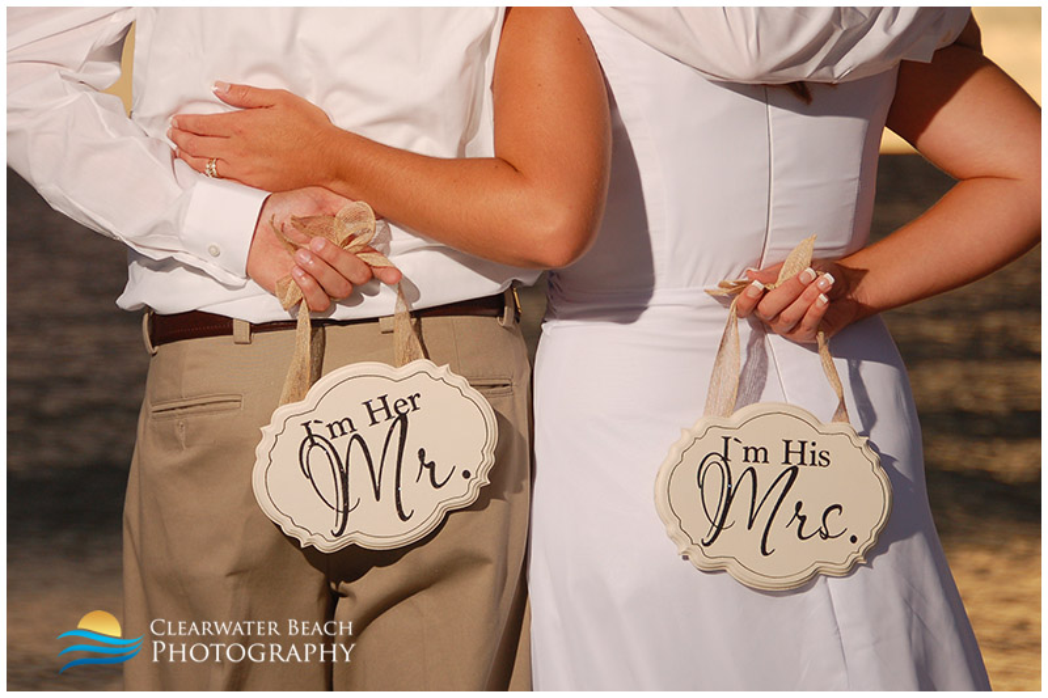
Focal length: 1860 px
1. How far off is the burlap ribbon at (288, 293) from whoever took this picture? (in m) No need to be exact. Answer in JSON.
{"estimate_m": 1.8}
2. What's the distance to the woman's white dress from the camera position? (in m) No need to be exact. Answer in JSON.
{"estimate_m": 1.8}
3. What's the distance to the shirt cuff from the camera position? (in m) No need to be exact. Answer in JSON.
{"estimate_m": 1.8}
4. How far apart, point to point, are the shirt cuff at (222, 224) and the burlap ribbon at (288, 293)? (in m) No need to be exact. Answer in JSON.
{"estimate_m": 0.1}
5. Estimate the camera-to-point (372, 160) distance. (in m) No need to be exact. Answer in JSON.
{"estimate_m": 1.8}
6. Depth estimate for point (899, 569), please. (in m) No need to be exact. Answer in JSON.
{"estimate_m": 1.8}
